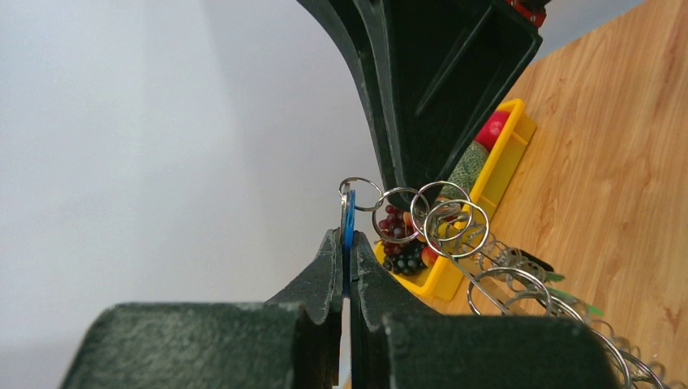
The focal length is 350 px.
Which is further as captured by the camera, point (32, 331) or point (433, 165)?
point (32, 331)

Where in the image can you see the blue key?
(347, 217)

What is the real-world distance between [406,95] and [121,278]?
2.200 ft

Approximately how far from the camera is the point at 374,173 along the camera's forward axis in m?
0.80

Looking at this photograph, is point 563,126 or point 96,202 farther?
point 96,202

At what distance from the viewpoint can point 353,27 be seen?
0.16 metres

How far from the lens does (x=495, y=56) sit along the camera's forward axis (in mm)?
137

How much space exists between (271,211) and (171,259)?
203 mm

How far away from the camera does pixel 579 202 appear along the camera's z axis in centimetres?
45.3

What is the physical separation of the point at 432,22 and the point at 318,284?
0.11 meters

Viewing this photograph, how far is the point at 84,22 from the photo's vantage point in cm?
63.6

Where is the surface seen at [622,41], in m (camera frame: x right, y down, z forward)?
(0.429, -0.246, 0.546)

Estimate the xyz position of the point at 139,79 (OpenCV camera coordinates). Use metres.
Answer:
(-0.400, -0.225, 0.658)

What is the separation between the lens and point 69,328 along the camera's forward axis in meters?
0.58

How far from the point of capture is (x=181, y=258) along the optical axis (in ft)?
2.14

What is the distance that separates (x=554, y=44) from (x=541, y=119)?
238 millimetres

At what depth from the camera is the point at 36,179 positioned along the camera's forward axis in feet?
1.94

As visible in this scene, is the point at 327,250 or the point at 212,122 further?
the point at 212,122
